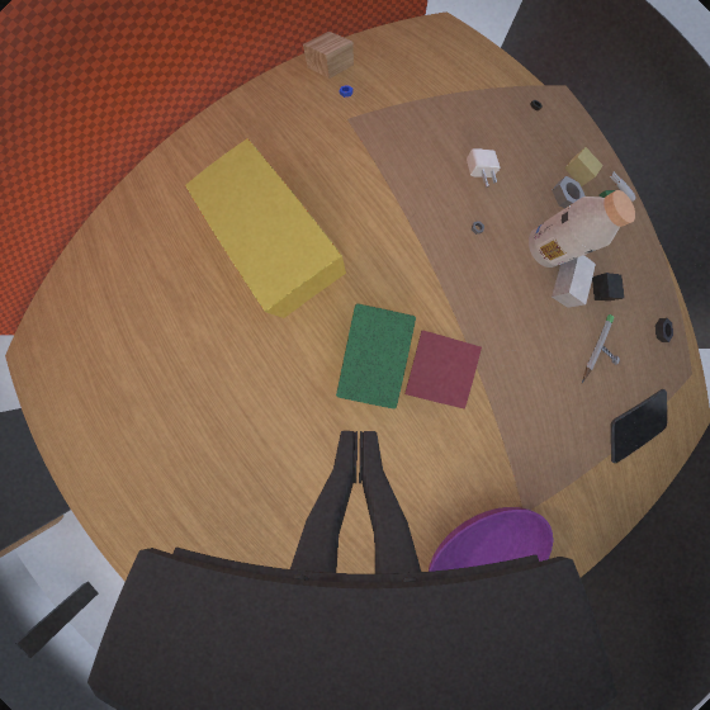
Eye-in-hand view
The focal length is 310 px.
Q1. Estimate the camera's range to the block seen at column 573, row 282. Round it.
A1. 27 centimeters

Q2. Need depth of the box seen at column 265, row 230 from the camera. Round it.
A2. 25 centimeters

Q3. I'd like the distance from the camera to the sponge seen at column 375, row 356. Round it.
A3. 28 centimeters

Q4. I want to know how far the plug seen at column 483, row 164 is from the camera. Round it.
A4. 28 centimeters

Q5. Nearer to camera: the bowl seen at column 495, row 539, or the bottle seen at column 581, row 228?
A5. The bottle

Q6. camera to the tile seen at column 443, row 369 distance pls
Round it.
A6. 31 centimeters

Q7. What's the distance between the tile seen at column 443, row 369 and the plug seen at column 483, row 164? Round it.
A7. 24 centimeters

